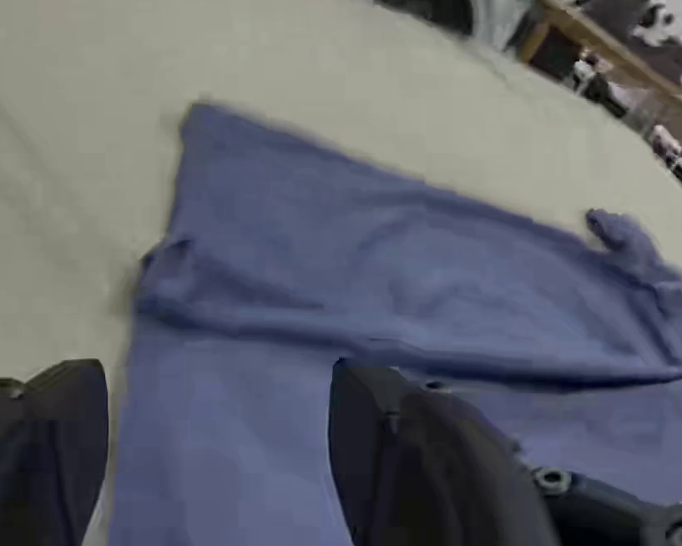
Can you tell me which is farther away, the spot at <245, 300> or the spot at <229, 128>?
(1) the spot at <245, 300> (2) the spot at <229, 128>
(2) the spot at <229, 128>
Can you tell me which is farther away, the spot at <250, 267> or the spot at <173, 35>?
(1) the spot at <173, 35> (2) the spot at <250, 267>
(1) the spot at <173, 35>
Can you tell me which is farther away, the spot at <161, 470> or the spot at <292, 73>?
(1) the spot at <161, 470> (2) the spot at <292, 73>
(2) the spot at <292, 73>
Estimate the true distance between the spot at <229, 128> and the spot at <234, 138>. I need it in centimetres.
1.0 centimetres.
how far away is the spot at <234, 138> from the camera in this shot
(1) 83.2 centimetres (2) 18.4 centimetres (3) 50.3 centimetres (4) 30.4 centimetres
(4) 30.4 centimetres
